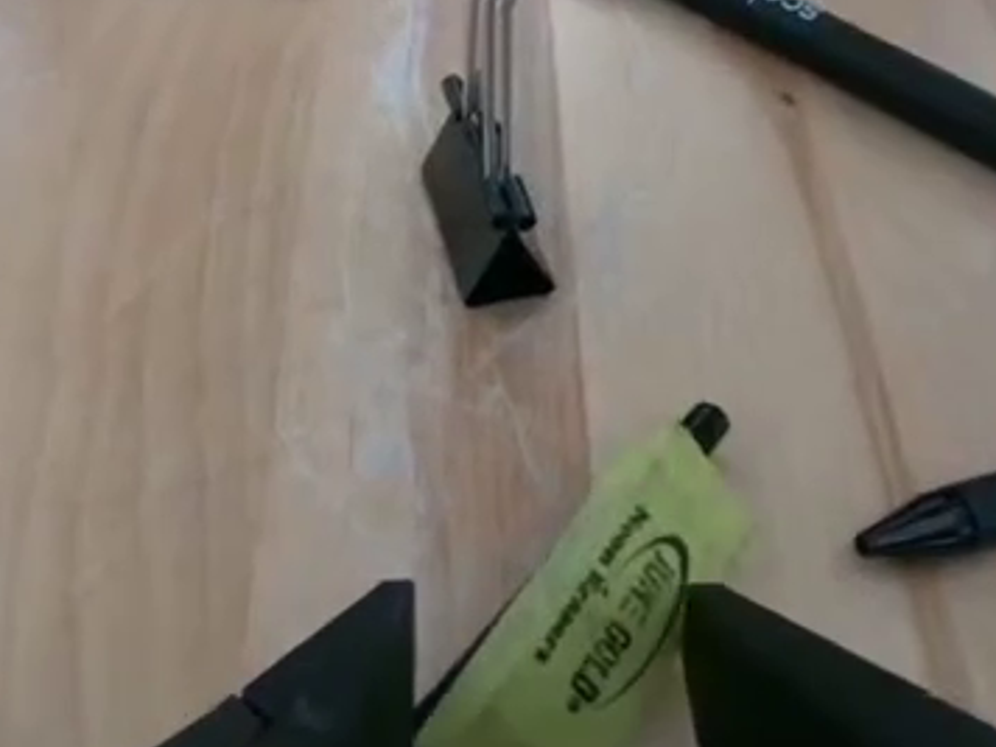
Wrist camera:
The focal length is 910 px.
The arm's lateral step to align the jaws with the yellow-green marker is 4 mm right.
